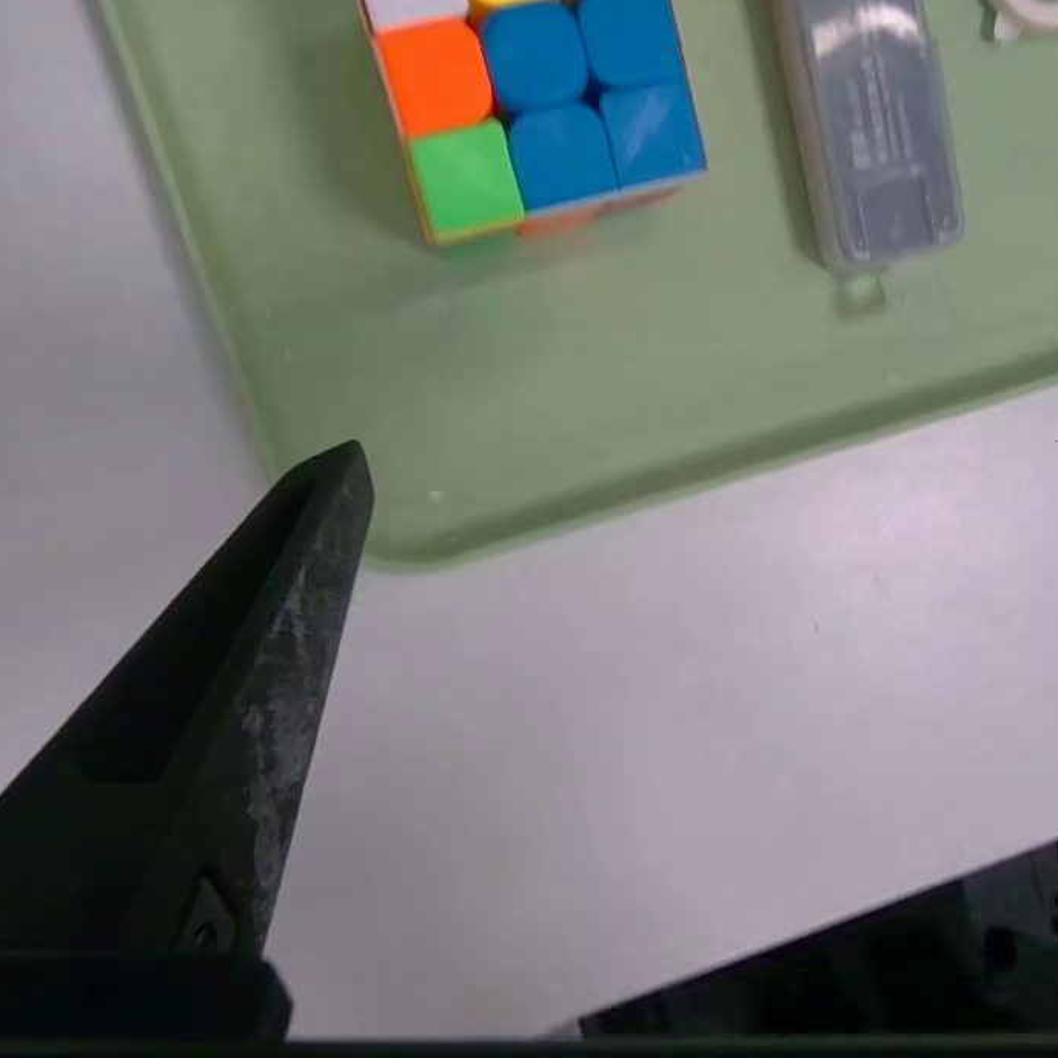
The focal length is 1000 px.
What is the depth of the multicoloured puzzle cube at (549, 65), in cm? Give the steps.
Actual size ~ 5.5 cm
Opposite edges: (392, 105), (678, 33)
Size in the image = sqrt((678 - 392)**2 + (105 - 33)**2) = 295 px
Distance = focal length * actual size / size in the image = 1000 * 5.5 / 295 = 18.6 cm
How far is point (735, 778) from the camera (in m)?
0.28
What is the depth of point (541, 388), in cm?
24.8
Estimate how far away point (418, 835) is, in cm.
26.4
